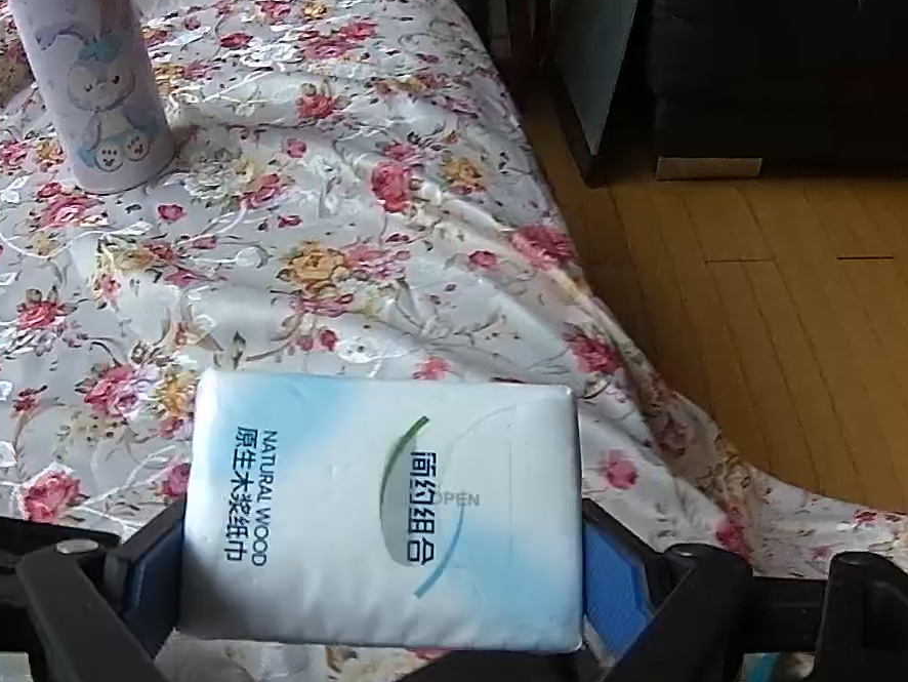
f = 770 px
How wide should I open the fingers to get around the white tissue packet near (348,508)?
A. 0.160 m B. 0.045 m C. 0.024 m D. 0.085 m
B
Along its longest axis, how long is the white tissue packet near (348,508)?
A. 0.067 m B. 0.033 m
A
